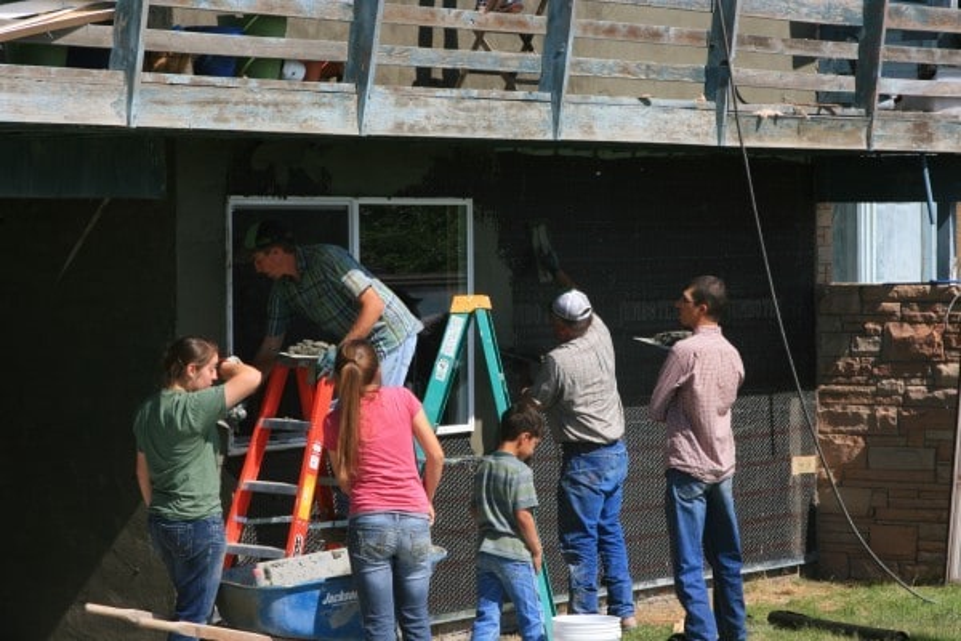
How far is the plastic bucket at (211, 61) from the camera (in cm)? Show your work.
Endpoints: (184, 30), (242, 30)
Physical size ≈ 29.1 cm
Size in pixels = 242 - 184 = 58 px
Focal length ≈ 3550 px
Distance from the camera = focal length * physical size / size in pixels = 3550 * 29.1 / 58 = 1781.1 cm
